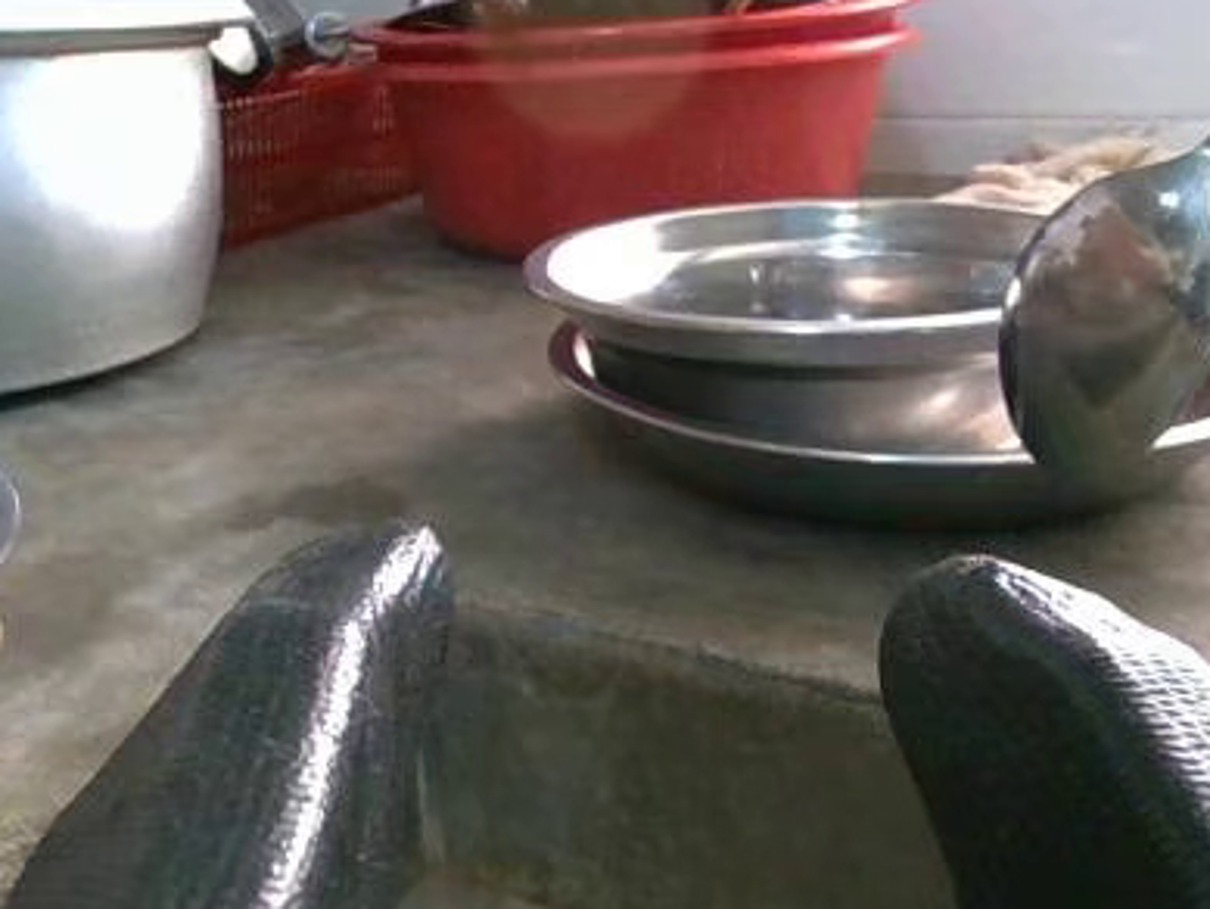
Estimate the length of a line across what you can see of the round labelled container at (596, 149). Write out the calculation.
Physical size: about 21.4 cm
Edges: (411, 161), (870, 133)
Size in the image = sqrt((870 - 411)^2 + (161 - 133)^2) = 460 px
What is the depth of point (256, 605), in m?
0.08
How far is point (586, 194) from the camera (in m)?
0.55
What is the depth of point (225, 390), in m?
0.42
